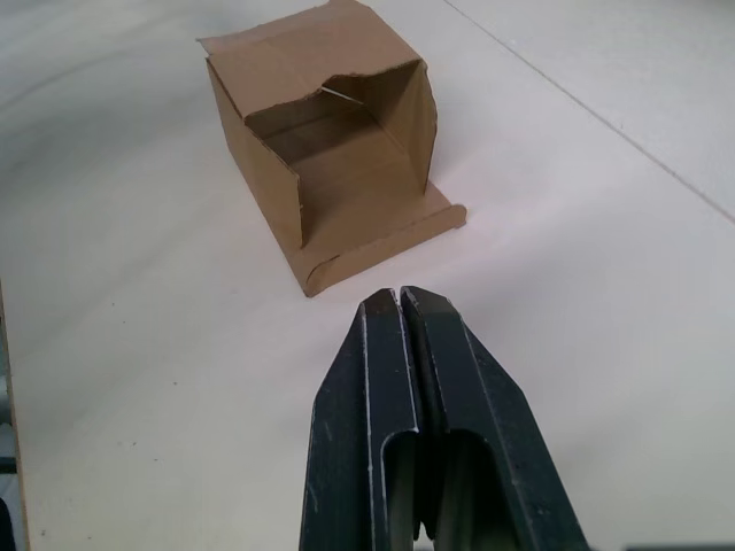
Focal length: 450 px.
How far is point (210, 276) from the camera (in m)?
0.250
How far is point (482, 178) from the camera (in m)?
0.280
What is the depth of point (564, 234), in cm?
25.3
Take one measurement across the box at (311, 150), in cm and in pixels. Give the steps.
Physical size ~ 12.0 cm
Endpoints: (241, 172), (437, 113)
Size in the image = sqrt((437 - 241)**2 + (172 - 113)**2) = 205 px
